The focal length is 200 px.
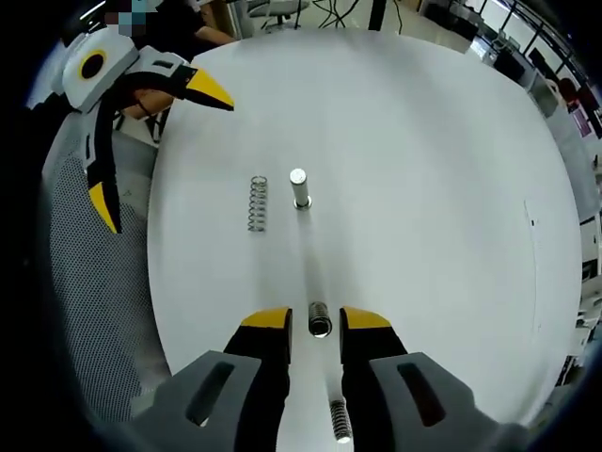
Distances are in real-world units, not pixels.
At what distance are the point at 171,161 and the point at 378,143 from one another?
0.26 metres

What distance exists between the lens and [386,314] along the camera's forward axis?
0.16 m

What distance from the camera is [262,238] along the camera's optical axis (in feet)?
0.60

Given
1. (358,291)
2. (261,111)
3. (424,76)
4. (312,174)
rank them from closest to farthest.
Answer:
(358,291) → (312,174) → (261,111) → (424,76)

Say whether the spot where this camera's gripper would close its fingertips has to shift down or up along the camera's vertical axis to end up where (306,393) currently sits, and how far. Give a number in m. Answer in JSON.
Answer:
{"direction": "down", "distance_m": 0.109}

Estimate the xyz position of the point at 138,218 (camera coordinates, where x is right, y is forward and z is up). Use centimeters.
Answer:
(-22.4, 19.1, 0.4)

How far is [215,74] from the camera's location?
24.6 centimetres

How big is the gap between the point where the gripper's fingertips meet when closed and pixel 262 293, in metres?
0.06

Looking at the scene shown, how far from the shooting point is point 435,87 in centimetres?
23.2

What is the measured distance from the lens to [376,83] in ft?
0.75

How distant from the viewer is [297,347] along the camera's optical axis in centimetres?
15.8

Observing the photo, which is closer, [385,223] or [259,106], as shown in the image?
[385,223]

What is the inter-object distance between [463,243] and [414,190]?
0.280ft

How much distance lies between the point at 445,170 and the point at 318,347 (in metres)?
0.24

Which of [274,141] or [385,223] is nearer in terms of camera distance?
[385,223]

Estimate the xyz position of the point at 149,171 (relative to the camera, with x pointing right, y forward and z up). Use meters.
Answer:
(-0.226, 0.208, 0.071)

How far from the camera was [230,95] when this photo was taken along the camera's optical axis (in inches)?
8.99

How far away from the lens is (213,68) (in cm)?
25.3

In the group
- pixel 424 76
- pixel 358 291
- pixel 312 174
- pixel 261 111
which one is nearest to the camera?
pixel 358 291

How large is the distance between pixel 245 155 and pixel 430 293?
241mm

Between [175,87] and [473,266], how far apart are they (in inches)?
13.84

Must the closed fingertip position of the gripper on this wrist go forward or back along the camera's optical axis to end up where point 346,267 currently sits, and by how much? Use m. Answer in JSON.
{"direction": "forward", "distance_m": 0.048}

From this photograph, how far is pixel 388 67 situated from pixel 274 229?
1.046 feet

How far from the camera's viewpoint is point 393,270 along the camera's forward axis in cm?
17.2

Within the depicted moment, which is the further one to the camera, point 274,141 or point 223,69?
point 223,69

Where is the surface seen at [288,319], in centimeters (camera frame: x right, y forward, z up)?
(-1.1, 9.2, -4.9)

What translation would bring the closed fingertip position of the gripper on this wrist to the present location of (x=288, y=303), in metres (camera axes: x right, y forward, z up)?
(-0.023, 0.042, -0.011)
